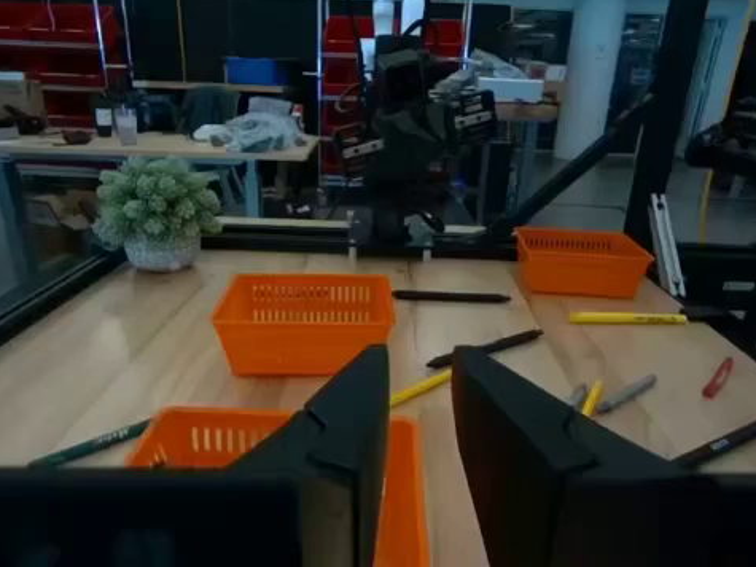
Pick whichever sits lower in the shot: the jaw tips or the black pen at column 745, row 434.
The black pen at column 745, row 434.
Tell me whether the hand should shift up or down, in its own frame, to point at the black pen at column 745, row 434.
down
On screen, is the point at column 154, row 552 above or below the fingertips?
Below.
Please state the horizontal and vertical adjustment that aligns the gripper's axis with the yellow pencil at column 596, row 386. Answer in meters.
0.175 right and 0.180 down
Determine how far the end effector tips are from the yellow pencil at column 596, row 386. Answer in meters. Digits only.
0.386
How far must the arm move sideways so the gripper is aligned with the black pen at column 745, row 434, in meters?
0.268 right
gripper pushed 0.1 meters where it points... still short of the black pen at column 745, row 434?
Yes.
